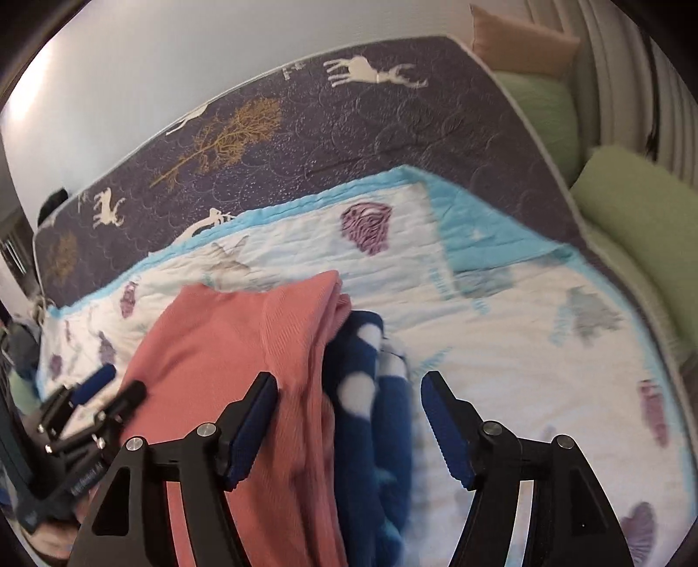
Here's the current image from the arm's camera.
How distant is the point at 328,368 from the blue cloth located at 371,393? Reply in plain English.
The straight-line distance between the blue cloth located at 371,393 and the point at 328,368 is 2.9 cm.
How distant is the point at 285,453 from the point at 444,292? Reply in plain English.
The straight-line distance between the point at 444,292 and the point at 285,453 is 33.7 cm.
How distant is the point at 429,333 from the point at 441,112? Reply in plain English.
The straight-line distance between the point at 441,112 and the point at 429,333 is 49.9 cm.
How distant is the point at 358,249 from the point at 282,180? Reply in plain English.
The straight-line distance between the point at 282,180 and the point at 358,249 is 23.7 cm.
